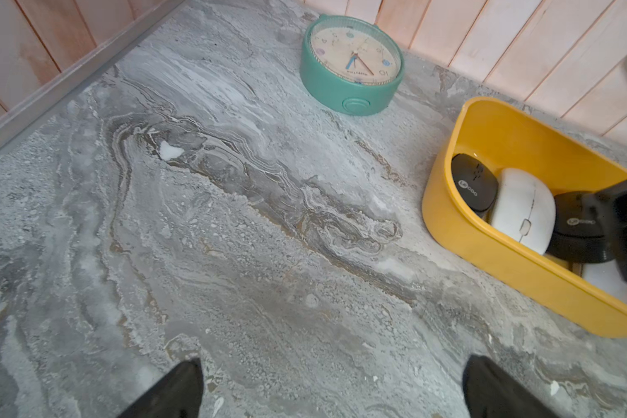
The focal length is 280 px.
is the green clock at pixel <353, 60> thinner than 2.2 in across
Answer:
no
